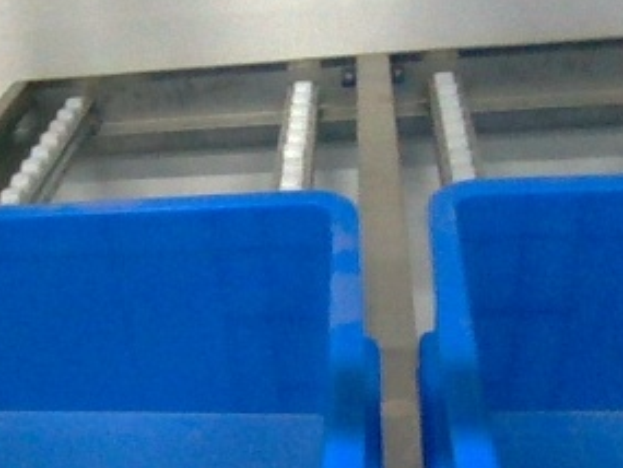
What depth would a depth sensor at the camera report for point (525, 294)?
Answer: Roughly 50.6 cm.
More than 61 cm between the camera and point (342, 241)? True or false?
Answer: False
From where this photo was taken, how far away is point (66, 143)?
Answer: Roughly 100.7 cm from the viewpoint.
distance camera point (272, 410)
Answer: It's about 54.7 cm away.
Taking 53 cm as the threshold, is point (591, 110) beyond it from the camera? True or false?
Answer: True
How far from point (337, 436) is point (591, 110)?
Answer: Roughly 83.5 cm.
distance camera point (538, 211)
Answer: Point (538, 211) sits about 48.1 cm away.
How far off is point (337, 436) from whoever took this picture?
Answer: Estimated at 33.0 cm.
